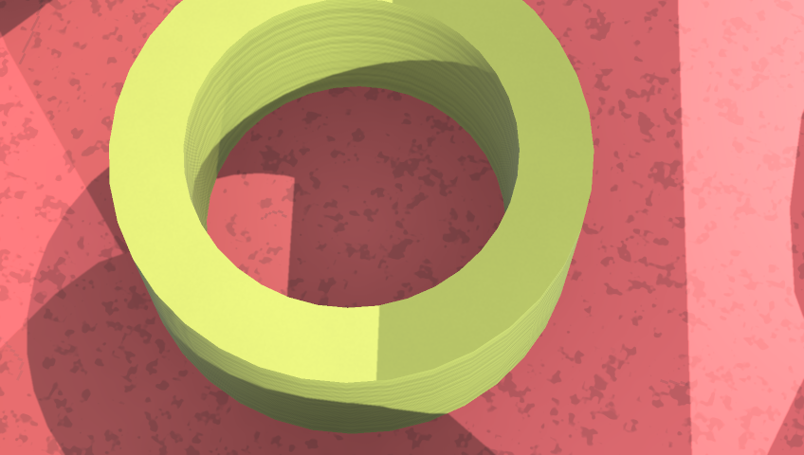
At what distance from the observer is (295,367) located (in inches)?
13.64

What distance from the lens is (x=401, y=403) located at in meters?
0.368

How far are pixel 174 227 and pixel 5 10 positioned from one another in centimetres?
10.8

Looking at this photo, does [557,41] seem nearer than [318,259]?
Yes

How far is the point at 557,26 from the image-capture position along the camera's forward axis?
42.9cm

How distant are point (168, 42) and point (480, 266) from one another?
9.0 centimetres

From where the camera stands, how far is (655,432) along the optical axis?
15.38 inches

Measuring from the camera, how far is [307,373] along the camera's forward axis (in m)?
0.346

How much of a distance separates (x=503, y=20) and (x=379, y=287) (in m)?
0.075

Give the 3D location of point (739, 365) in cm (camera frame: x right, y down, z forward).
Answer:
(8.3, 3.4, 39.7)

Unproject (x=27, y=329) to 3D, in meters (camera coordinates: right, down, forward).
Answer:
(-0.093, 0.025, 0.399)

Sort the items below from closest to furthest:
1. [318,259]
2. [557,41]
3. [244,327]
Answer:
[244,327], [557,41], [318,259]

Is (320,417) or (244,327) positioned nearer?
(244,327)

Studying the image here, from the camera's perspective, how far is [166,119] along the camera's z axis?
367mm

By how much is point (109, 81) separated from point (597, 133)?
12.8cm

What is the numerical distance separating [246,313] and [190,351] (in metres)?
0.035

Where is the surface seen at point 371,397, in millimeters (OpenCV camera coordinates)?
(-7, 38, 359)

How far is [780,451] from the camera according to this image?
1.277 ft

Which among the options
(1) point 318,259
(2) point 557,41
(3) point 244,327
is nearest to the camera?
(3) point 244,327

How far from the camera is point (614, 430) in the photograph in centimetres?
39.1

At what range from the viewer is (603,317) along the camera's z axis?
401 mm

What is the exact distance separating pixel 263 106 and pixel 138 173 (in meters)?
0.060
